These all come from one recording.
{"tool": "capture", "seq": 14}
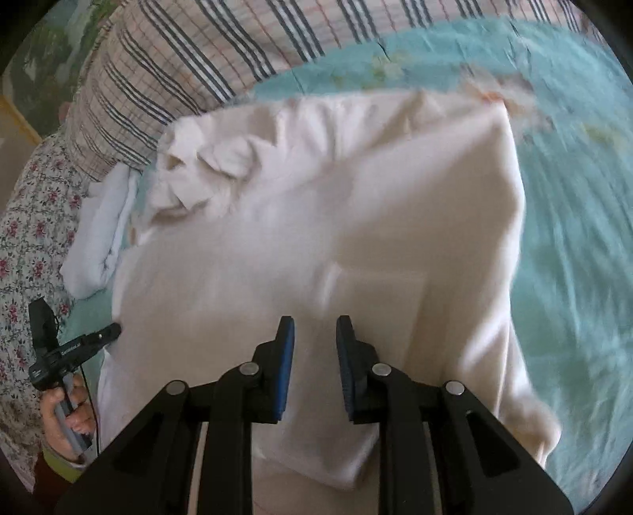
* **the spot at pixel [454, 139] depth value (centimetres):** 13
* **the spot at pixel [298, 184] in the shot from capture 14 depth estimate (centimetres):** 21
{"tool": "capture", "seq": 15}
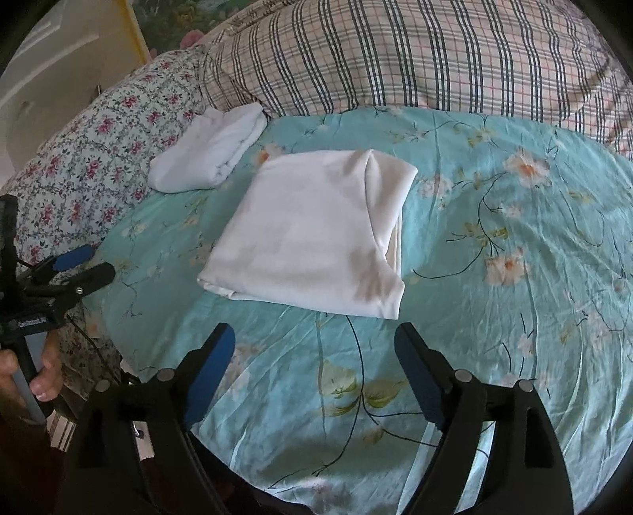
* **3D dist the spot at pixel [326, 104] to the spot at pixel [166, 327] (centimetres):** 65
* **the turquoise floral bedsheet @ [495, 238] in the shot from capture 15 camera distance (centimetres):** 25
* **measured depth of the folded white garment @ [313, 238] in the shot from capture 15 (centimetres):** 29
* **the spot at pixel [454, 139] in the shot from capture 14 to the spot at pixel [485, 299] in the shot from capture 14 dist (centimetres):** 11
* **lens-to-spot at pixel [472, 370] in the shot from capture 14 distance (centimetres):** 7
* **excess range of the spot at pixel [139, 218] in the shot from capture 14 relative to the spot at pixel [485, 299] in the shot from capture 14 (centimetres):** 30
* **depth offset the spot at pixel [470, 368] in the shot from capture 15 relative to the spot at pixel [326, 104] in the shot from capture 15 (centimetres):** -40
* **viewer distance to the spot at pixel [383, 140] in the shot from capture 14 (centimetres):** 17
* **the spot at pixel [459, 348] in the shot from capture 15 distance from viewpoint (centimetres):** 19
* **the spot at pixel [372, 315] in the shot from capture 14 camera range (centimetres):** 13
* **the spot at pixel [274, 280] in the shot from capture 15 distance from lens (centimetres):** 27
